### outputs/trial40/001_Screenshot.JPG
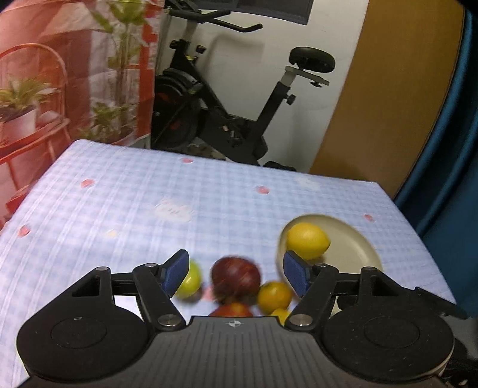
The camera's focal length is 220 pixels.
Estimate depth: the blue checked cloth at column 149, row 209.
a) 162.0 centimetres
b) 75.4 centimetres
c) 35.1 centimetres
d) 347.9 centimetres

c)

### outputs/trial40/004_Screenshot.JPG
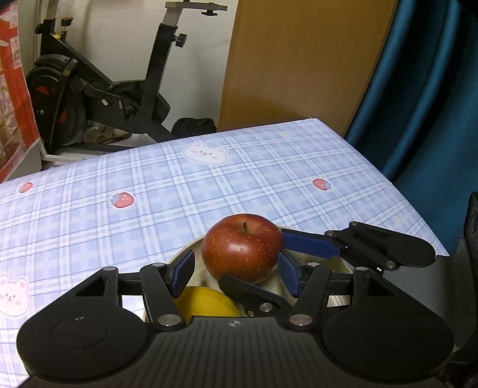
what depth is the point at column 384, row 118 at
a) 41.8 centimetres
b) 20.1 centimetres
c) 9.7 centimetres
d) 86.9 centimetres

a)

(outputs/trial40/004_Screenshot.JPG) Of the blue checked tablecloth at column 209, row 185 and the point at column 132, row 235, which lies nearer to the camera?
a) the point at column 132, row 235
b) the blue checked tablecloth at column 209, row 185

a)

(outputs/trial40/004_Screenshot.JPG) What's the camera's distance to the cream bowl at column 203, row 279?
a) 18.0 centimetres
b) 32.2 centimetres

a)

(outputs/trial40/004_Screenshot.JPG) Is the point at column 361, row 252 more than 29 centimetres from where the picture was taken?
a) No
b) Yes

a)

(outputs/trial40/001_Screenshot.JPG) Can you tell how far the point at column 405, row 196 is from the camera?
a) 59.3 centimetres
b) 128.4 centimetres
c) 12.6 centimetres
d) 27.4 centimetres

a)

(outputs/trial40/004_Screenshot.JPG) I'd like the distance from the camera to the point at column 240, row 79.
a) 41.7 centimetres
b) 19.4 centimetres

a)

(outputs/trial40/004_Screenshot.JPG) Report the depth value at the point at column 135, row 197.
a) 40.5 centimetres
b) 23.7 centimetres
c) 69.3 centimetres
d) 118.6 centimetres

b)

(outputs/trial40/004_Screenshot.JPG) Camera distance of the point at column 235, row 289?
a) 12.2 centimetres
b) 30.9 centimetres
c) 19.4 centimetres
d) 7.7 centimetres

a)

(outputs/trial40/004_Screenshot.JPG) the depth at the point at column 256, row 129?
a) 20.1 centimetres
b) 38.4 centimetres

b)

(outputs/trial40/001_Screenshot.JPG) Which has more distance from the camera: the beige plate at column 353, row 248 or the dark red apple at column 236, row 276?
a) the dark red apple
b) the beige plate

b)

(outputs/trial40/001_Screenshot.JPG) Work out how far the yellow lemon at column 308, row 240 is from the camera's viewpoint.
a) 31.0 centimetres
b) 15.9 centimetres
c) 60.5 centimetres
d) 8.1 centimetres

a)

